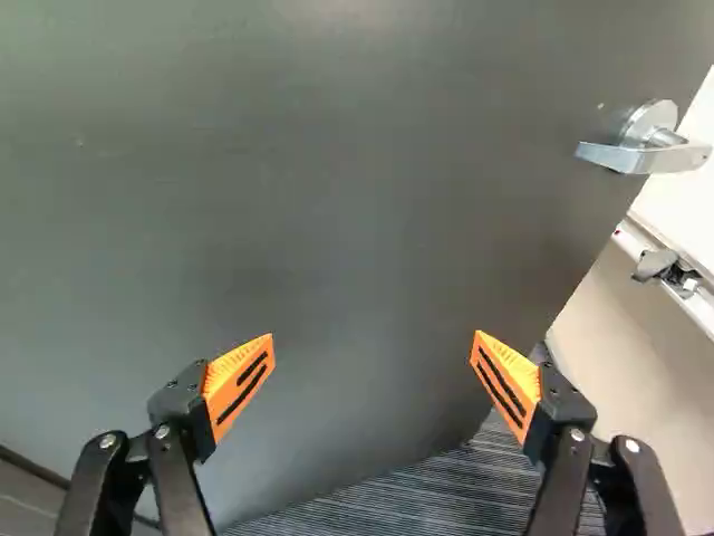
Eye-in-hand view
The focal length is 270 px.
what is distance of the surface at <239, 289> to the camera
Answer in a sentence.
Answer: From the lens, the surface at <239, 289> is about 28.4 centimetres away.
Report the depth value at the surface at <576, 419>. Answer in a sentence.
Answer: The depth at the surface at <576, 419> is 10.9 centimetres.
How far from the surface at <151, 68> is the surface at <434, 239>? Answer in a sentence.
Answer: The 3D distance between the surface at <434, 239> and the surface at <151, 68> comes to 28.0 centimetres.
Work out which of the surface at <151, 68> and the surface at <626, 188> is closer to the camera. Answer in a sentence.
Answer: Measured from the camera, the closer of the surface at <151, 68> and the surface at <626, 188> is the surface at <151, 68>.
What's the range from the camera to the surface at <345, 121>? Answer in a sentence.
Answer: The surface at <345, 121> has a depth from the camera of 21.4 centimetres.
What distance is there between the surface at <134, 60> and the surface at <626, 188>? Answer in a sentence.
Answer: The Euclidean distance from the surface at <134, 60> to the surface at <626, 188> measures 54.5 centimetres.
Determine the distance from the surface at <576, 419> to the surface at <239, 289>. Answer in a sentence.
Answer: distance from the surface at <576, 419> to the surface at <239, 289> is roughly 28.7 centimetres
